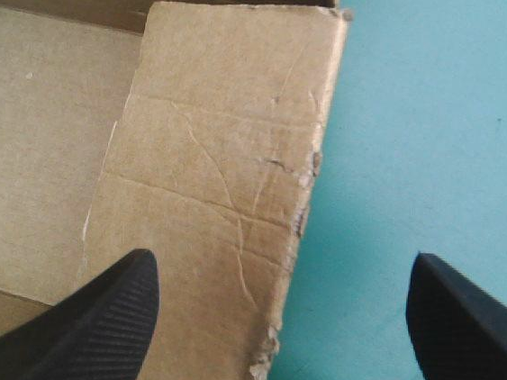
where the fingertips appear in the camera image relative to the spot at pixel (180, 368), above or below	above
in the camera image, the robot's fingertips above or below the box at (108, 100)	below
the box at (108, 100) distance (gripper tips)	20.9 cm
